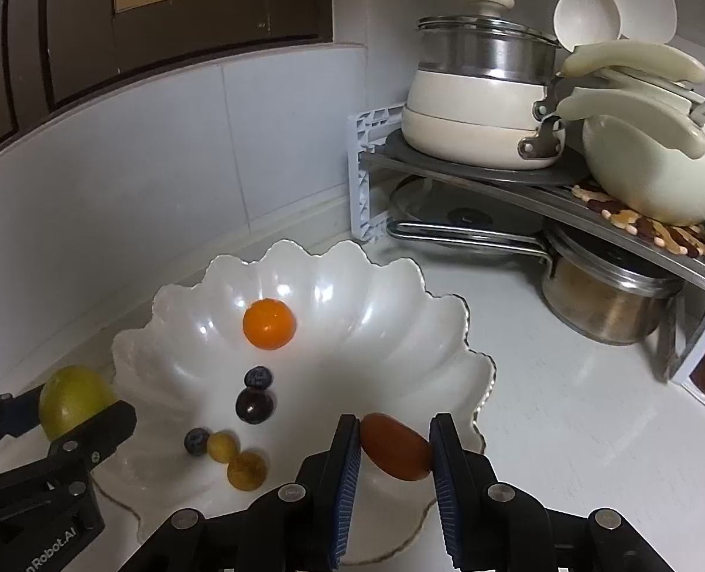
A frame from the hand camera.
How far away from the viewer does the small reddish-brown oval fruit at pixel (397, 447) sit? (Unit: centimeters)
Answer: About 10.4 centimeters.
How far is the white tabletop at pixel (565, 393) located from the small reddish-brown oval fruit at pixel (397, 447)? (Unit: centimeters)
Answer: About 22.7 centimeters apart.
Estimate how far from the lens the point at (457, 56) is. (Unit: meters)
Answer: 0.274 meters, roughly.
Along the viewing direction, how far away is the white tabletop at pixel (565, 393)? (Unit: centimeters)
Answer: That's 25.5 centimeters.
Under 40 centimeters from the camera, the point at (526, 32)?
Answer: Yes.
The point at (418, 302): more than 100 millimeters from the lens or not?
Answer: Yes.
